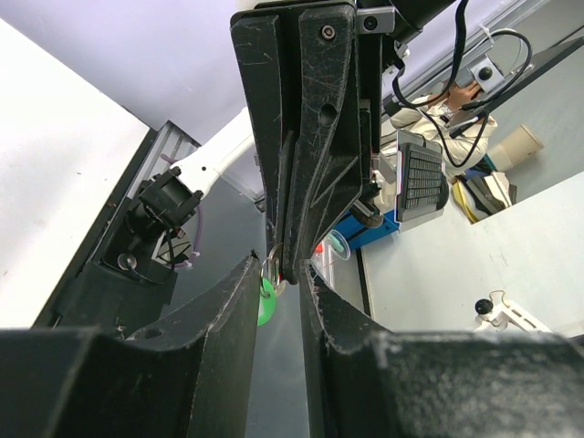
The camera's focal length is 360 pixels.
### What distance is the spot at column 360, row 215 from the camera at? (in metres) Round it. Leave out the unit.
1.65

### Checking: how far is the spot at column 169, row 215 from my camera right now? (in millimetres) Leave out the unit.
534

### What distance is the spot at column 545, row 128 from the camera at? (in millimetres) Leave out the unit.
2619

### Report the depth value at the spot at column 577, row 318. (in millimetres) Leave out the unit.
1736

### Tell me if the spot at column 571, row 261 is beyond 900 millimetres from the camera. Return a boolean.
True

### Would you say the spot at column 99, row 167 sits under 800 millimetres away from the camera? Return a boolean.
True

